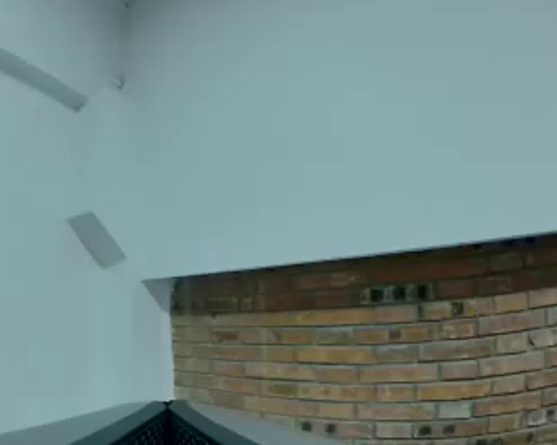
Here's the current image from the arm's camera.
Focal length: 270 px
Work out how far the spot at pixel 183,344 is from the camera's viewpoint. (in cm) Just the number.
91.7
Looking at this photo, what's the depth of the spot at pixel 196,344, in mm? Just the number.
905
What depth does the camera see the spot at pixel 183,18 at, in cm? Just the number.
108.8
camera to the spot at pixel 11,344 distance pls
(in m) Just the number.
0.449
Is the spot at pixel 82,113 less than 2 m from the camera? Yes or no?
yes
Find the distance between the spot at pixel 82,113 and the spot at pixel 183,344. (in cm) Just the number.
102.5
